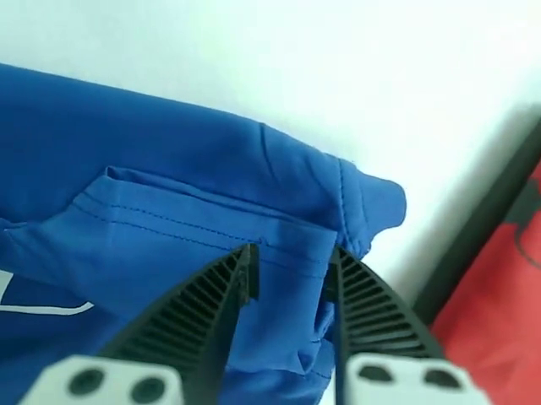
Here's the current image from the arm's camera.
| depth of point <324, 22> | 15.5 cm |
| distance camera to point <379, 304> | 9.7 cm |
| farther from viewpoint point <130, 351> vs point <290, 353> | point <290, 353> |
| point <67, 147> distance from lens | 14.6 cm |
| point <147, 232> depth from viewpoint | 14.9 cm |
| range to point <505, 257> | 14.4 cm |
